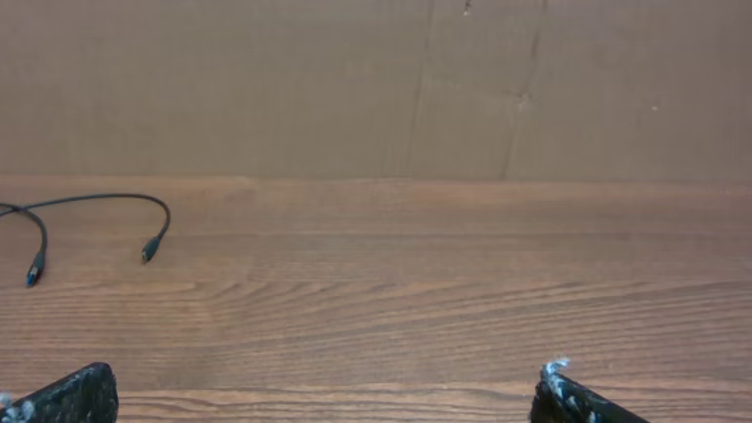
The lateral offset of the plug at [151, 246] from the gripper fingertips is one hundred eighty-one millimetres left.
The range from the camera to the plug at [151, 246] is four hundred thirty-four millimetres.
